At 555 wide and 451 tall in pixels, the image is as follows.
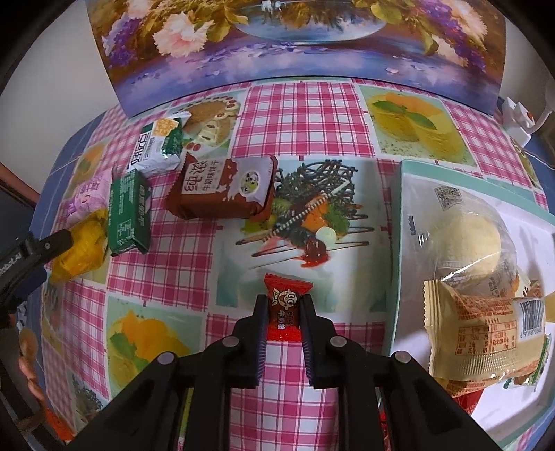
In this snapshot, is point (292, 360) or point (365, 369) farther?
point (292, 360)

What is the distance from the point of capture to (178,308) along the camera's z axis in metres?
0.143

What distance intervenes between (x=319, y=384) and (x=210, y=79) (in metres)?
0.328

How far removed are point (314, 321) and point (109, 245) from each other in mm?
179

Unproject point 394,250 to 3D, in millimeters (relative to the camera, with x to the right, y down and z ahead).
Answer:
(67, 4, 114)

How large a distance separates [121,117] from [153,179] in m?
0.262

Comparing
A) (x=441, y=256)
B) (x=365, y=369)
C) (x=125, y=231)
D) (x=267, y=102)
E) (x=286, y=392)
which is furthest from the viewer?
(x=267, y=102)

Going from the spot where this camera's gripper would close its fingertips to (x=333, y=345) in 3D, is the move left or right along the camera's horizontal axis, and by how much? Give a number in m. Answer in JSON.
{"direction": "right", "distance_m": 0.019}

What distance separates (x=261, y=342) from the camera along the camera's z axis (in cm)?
8.2

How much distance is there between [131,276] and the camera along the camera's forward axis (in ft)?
0.519

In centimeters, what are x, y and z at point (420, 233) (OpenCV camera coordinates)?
(8.2, -0.7, 10.6)

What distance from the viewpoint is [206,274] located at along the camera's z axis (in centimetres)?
14.8

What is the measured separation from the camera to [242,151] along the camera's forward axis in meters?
0.176

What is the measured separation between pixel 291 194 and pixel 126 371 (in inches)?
8.54

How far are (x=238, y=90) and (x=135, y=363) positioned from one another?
31.5 cm

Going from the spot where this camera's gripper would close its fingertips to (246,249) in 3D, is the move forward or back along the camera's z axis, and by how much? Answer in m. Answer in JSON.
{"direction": "forward", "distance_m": 0.019}

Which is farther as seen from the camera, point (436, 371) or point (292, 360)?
point (292, 360)

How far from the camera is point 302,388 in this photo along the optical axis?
4.51 inches

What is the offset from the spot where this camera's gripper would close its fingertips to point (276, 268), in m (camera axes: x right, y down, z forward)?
(-0.004, -0.021, 0.012)

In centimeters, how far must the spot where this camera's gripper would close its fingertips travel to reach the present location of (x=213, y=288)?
5.1

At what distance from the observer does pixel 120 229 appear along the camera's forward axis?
14.5cm

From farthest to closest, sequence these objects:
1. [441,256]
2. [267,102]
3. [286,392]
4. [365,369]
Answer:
[267,102] → [286,392] → [441,256] → [365,369]

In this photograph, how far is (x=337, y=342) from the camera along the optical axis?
0.250 ft

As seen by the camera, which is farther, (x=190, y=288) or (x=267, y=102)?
(x=267, y=102)

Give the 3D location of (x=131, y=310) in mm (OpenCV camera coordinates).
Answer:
(-132, 58, 148)

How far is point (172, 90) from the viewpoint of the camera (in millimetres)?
221

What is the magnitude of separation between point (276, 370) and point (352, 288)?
7.2 cm
